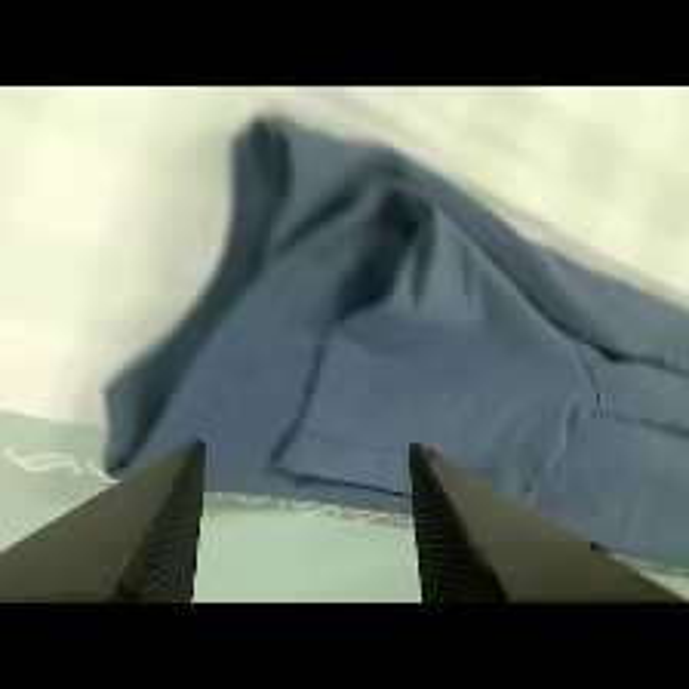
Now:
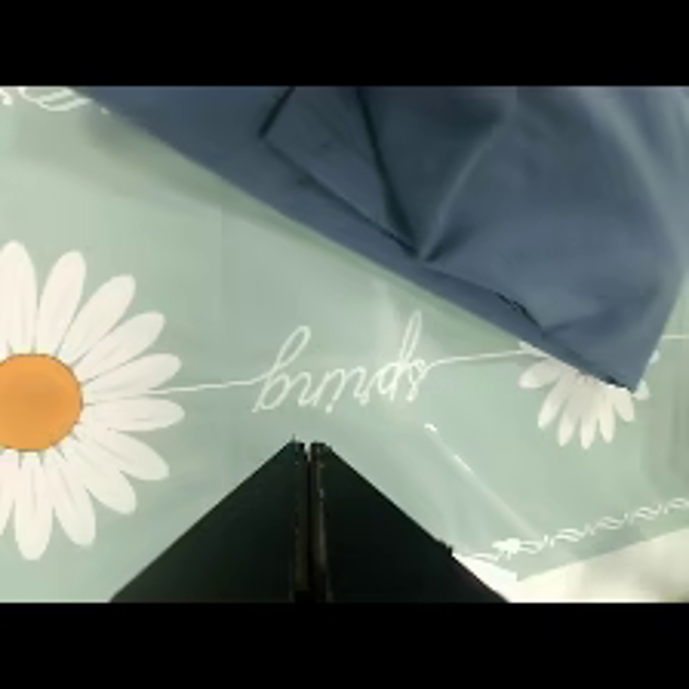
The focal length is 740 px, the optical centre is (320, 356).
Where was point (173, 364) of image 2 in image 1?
out of view
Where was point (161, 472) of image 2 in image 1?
out of view
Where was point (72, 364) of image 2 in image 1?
out of view
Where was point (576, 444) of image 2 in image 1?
out of view
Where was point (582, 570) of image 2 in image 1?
out of view
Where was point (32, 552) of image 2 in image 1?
out of view
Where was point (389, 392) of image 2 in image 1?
out of view
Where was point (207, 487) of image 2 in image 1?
out of view
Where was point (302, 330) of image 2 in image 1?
out of view
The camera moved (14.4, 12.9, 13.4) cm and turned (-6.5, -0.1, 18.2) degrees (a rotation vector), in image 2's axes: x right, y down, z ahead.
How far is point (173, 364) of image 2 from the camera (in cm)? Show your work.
Match in image 1: out of view, so can't triangulate
Estimated depth ≈ 30.7 cm
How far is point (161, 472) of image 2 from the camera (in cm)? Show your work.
Match in image 1: out of view, so can't triangulate
Estimated depth ≈ 30.9 cm
